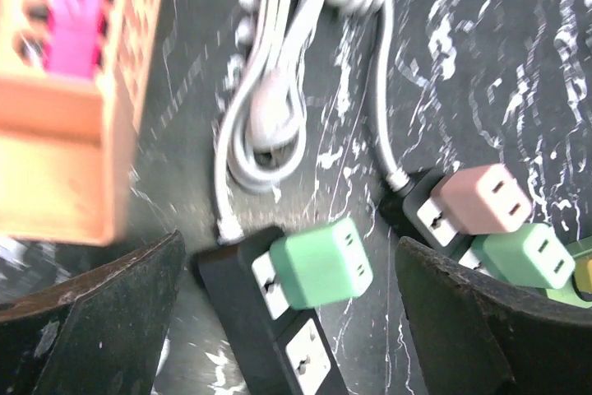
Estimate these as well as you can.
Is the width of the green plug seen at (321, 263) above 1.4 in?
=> Yes.
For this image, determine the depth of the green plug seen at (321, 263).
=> 19.0 cm.
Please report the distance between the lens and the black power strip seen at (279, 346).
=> 19.0 cm.
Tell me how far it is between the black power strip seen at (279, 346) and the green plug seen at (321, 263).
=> 4.9 cm.
